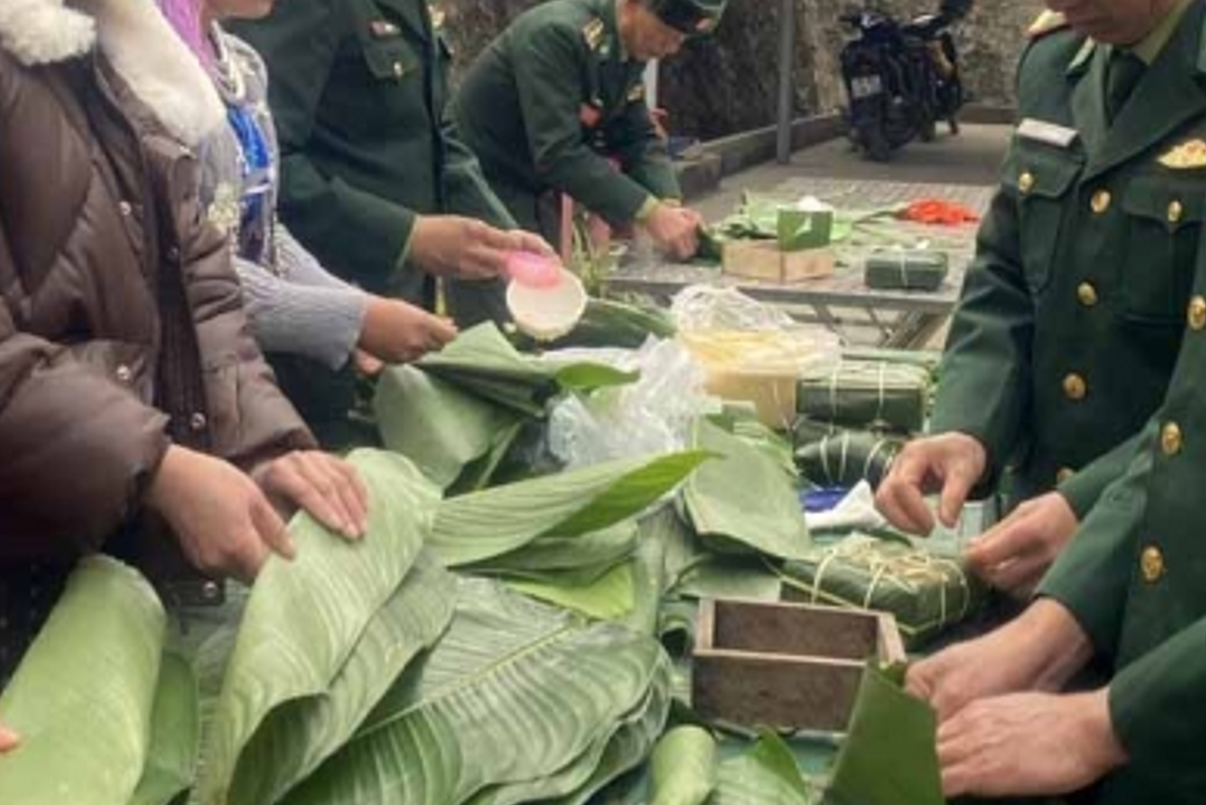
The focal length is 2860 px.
[request] In the real world, how long is the wooden box located at column 784, row 663 in m? Answer in a sentence.
[reply] Measured along its longest side, the wooden box located at column 784, row 663 is about 0.18 m.
[request] Guess how far the wooden box located at column 784, row 663 is from the lens. (in m) Answer in a sentence.
[reply] The wooden box located at column 784, row 663 is at a depth of 2.47 m.
